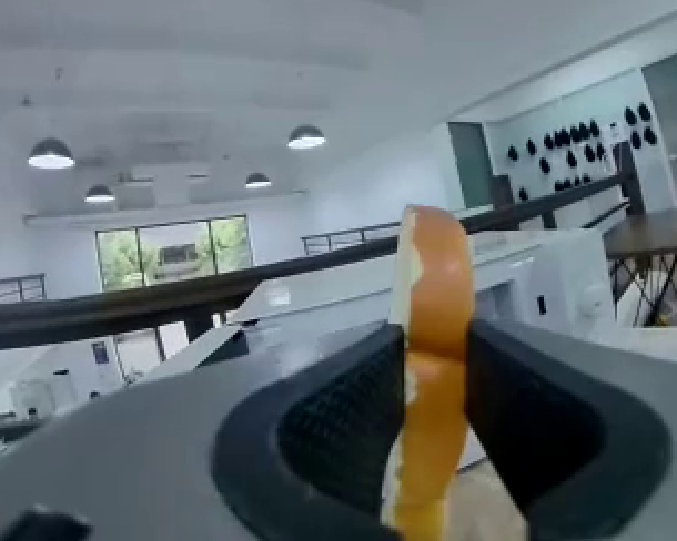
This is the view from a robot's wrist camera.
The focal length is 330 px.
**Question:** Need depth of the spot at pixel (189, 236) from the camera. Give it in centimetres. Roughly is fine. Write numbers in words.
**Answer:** six hundred forty-eight centimetres

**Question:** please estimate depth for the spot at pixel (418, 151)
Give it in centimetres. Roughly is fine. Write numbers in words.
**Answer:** four hundred forty-four centimetres

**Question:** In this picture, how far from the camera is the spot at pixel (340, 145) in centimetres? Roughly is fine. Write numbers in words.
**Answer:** five hundred fifty-eight centimetres

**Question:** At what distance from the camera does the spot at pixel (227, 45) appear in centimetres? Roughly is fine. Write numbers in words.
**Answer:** three hundred fifty-six centimetres

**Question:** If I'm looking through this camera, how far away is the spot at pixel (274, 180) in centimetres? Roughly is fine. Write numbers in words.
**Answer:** six hundred sixty-three centimetres

